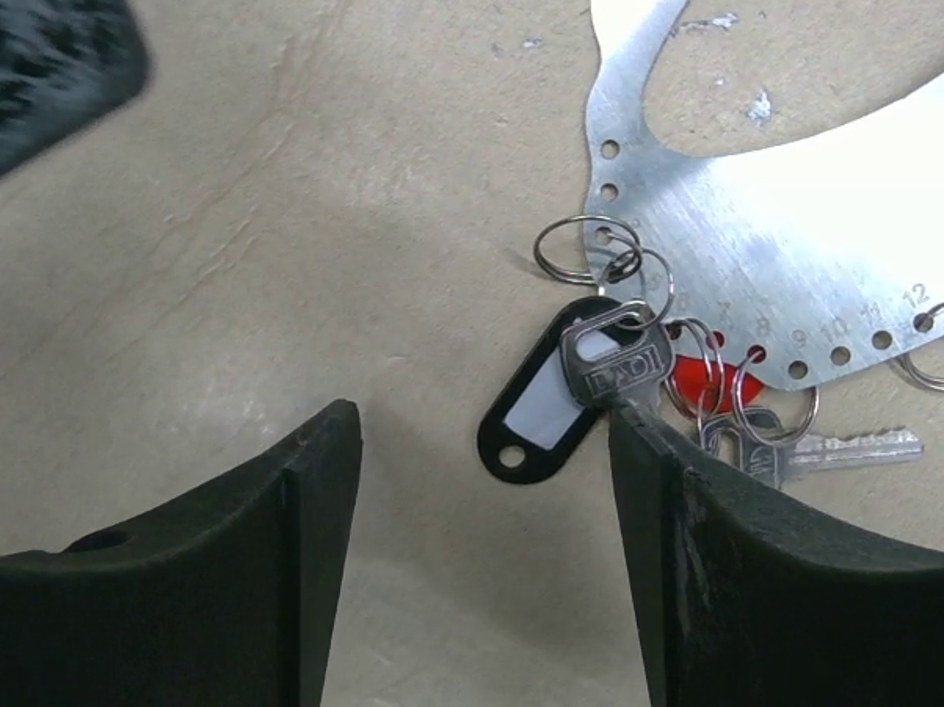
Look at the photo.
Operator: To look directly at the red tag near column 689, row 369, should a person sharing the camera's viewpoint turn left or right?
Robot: right
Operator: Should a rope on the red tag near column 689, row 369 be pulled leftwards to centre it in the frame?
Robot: yes
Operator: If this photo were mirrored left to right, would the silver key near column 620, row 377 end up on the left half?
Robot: yes
